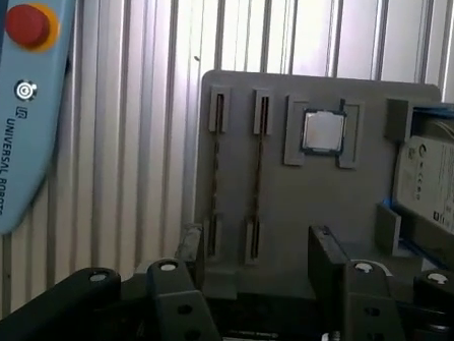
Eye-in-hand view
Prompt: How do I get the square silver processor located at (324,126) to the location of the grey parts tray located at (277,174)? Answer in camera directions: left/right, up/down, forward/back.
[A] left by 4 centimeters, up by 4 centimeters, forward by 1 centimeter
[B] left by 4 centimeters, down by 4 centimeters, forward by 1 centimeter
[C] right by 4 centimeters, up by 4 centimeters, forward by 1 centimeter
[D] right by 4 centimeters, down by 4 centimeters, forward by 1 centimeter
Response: [B] left by 4 centimeters, down by 4 centimeters, forward by 1 centimeter

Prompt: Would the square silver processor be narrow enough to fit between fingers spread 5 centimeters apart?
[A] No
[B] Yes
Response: [B] Yes

